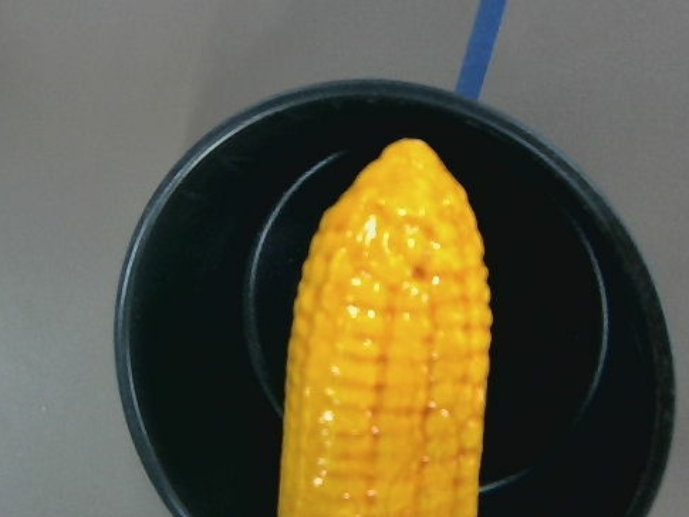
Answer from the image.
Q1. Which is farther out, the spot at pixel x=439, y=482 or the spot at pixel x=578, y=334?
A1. The spot at pixel x=578, y=334

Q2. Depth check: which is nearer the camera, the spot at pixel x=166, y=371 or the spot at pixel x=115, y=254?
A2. The spot at pixel x=166, y=371

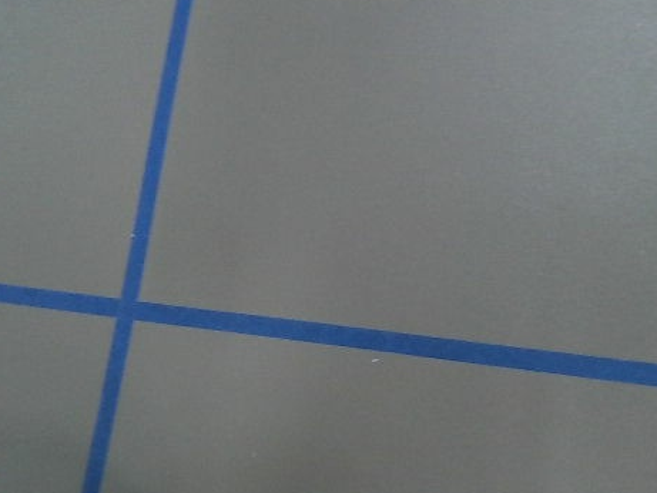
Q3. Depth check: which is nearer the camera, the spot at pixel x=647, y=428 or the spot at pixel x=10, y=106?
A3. The spot at pixel x=647, y=428

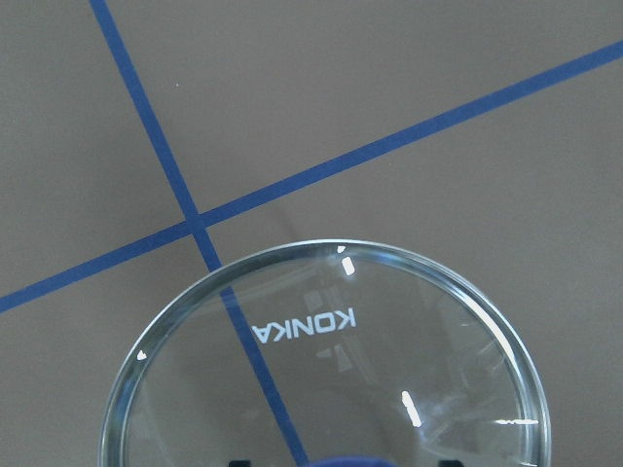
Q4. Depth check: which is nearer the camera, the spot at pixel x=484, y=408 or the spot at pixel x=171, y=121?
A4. The spot at pixel x=484, y=408

